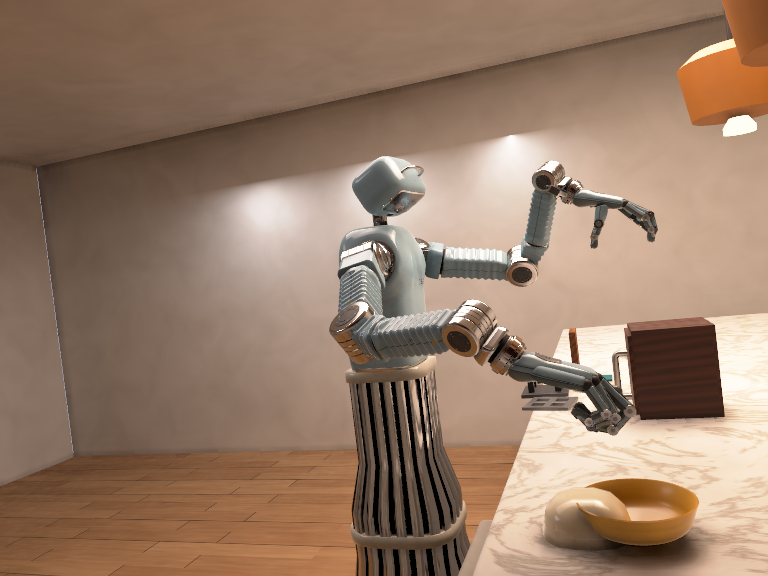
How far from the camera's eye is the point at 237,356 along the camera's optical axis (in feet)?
16.940

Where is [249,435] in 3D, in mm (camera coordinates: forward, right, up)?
(5170, -1119, -1227)

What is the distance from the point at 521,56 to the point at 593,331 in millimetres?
2054

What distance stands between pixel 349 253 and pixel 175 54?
263.2cm

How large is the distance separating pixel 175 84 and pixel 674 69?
3.213 m

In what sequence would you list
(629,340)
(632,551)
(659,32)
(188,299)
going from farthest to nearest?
(188,299) > (659,32) > (629,340) > (632,551)

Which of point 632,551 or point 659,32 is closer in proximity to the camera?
point 632,551

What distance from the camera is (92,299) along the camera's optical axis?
18.404ft

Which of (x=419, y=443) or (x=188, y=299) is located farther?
(x=188, y=299)

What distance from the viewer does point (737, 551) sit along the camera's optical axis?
83.7cm

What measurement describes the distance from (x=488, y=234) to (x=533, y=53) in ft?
4.126

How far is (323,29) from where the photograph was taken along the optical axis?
3397 mm

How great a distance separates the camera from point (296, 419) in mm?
5022

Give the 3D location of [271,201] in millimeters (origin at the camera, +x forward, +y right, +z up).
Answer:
(4982, -902, 694)

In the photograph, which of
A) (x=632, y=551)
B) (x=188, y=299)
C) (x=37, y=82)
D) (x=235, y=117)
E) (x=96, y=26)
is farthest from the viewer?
(x=188, y=299)

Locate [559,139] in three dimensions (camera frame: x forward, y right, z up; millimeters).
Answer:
(4257, 1202, 1017)

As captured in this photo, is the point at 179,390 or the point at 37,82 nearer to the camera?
the point at 37,82

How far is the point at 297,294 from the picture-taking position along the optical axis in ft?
16.258

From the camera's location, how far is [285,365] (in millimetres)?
5026

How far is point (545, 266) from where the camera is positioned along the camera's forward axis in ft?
14.220

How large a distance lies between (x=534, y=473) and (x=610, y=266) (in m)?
3.252

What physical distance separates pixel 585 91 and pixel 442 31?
46.15 inches

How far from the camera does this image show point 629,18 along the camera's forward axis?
12.387 feet
